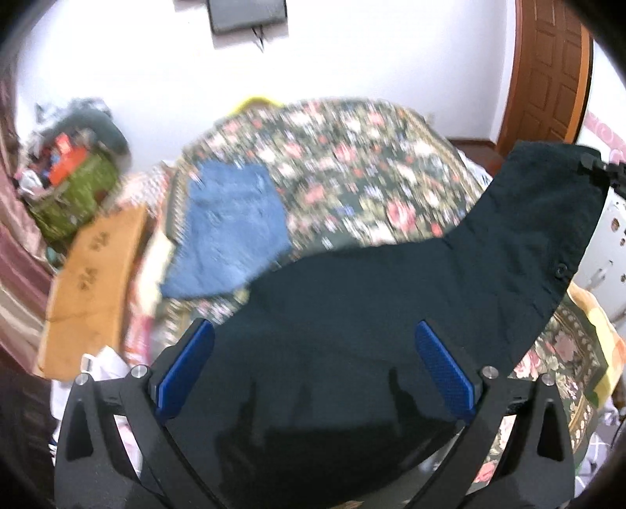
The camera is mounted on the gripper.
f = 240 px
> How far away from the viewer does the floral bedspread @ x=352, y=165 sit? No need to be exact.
46 centimetres
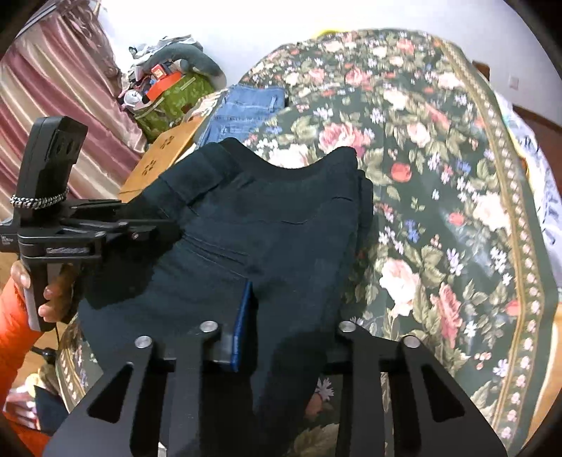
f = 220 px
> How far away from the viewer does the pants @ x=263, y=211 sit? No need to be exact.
17 centimetres
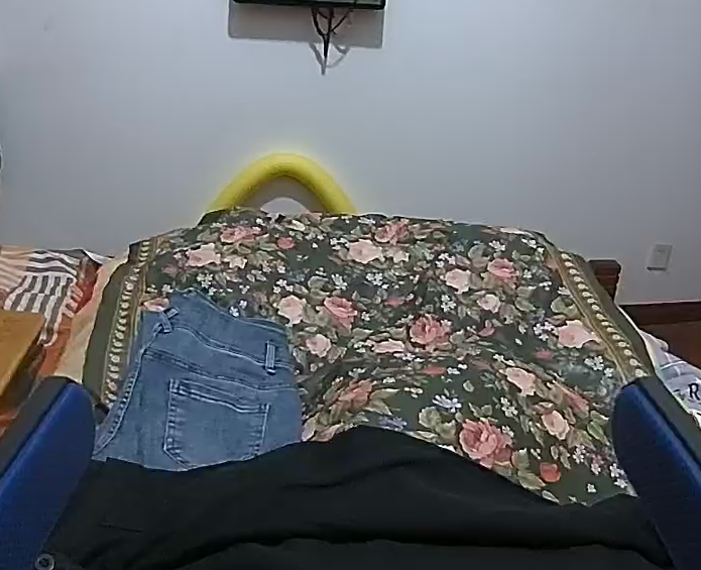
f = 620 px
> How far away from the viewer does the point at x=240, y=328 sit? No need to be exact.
82 centimetres
